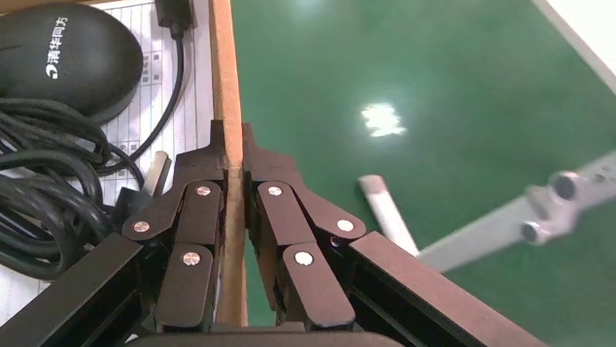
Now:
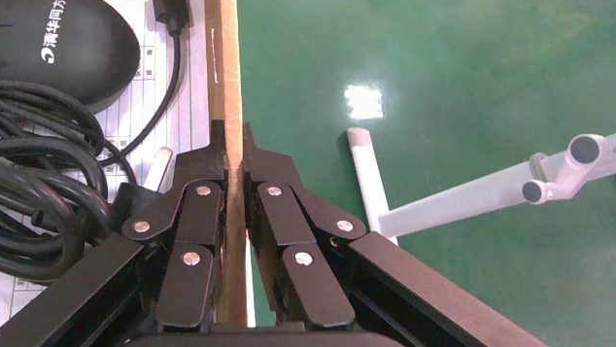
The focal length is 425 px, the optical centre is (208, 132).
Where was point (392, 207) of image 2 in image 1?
[418, 244]
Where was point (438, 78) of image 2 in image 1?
[435, 106]
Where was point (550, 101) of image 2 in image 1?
[551, 104]
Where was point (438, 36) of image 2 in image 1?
[426, 66]
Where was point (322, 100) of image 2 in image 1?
[328, 154]
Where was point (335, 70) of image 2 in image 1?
[335, 122]
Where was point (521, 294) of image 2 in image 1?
[571, 306]
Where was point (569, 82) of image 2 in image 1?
[566, 80]
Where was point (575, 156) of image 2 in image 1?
[559, 194]
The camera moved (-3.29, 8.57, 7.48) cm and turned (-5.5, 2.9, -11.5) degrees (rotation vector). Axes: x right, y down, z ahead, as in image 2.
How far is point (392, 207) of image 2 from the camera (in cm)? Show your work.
Same point in image 1: (418, 244)
Lens distortion: small
Without the rotation = (418, 244) rotated by (5.5, -2.9, 11.5) degrees = (366, 235)
Shift in y = 235 − 207 = 28 px
Pixels from centre = 235 − 132 = 103 px
Depth = (focal length × move down − pixels from centre × move ahead) / shift = (425 × 8.57 − 103 × 7.48) / 28 = (3642.25 − 770.44) / 28 = 2871.81 / 28 = 102.6 cm
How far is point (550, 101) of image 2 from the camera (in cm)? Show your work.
Same point in image 1: (551, 104)
Lens distortion: small
Without the rotation = (551, 104) rotated by (5.5, -2.9, 11.5) degrees = (521, 130)
Shift in x = 521 − 550 = -29 px
Pixels from centre = 521 − 208 = 313 px
Depth = (focal length × move right − pixels from centre × move ahead) / shift = (425 × (-3.29) − 313 × 7.48) / (-29) = (-1398.25 − 2341.24) / (-29) = -3739.49 / (-29) = 128.9 cm
